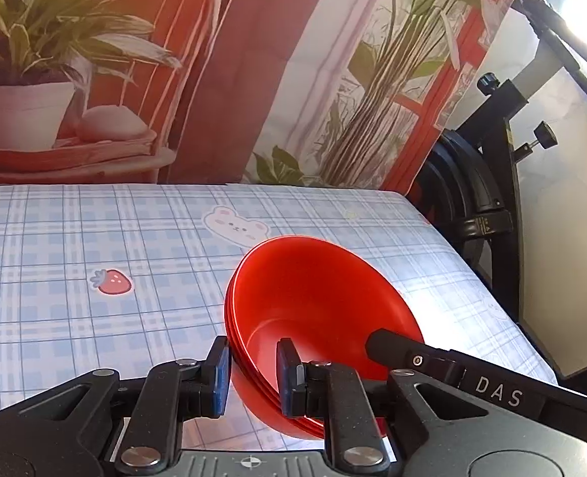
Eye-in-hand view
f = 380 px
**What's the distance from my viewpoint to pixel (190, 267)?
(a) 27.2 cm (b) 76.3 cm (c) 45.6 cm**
(a) 27.2 cm

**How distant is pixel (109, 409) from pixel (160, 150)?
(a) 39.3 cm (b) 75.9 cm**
(a) 39.3 cm

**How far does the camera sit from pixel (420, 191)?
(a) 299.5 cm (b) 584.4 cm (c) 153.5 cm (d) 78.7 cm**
(d) 78.7 cm

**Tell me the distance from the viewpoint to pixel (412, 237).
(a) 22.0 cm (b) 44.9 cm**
(b) 44.9 cm

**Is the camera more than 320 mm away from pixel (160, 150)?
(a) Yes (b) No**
(a) Yes

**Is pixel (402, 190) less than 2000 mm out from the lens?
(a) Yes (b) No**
(a) Yes

